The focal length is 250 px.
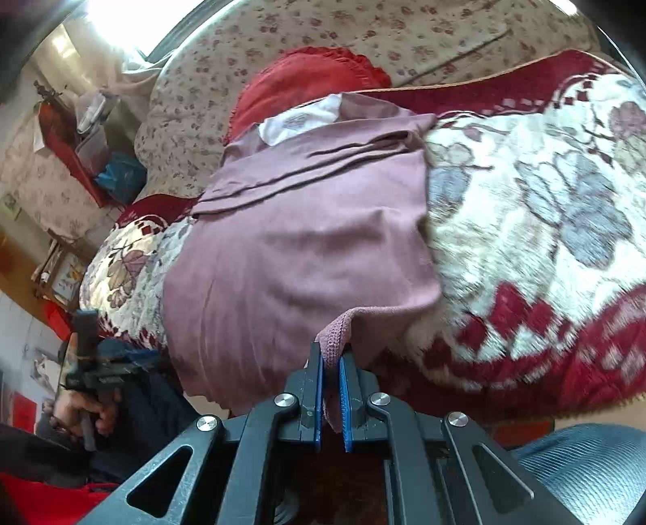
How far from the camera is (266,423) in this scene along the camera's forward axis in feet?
0.201

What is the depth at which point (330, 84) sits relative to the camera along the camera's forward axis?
390mm

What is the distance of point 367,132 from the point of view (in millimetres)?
339

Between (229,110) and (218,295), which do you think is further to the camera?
(229,110)

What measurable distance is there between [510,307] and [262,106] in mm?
542

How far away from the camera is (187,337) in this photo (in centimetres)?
28.9

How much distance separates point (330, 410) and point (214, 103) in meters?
0.830

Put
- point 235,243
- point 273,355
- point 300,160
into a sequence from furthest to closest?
point 300,160, point 235,243, point 273,355

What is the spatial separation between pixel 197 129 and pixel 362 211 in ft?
2.434

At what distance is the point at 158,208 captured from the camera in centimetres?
62.8

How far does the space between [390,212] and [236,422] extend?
0.597 feet

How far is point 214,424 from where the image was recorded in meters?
0.058

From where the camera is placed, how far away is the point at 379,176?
0.248 meters

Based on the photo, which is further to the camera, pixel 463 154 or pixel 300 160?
pixel 300 160

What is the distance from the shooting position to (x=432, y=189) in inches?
8.31

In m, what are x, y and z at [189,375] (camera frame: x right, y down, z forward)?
(-0.200, 0.162, 0.304)

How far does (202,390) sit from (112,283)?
0.459 m

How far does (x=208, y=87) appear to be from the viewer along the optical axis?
22.68 inches

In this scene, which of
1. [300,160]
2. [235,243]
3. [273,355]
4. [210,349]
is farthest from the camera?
[300,160]

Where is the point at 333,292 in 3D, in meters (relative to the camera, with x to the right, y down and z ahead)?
(0.009, 0.024, 0.198)

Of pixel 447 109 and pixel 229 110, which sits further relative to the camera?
pixel 229 110

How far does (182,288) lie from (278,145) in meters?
0.286

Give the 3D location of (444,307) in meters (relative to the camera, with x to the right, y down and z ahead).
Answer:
(0.084, 0.030, 0.156)
